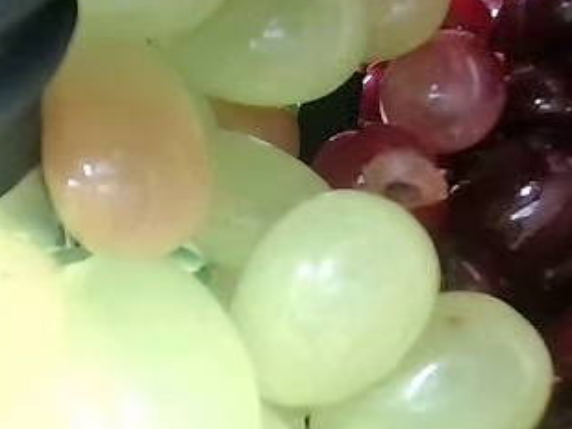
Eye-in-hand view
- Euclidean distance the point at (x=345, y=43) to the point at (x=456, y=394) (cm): 4.9
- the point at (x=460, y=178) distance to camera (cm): 11.7
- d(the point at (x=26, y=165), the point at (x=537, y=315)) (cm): 8.9
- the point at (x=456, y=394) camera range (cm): 8.4
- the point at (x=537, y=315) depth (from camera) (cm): 11.1
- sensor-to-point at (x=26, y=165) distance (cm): 6.1
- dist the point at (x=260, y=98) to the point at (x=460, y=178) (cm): 5.0
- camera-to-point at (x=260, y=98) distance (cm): 8.3
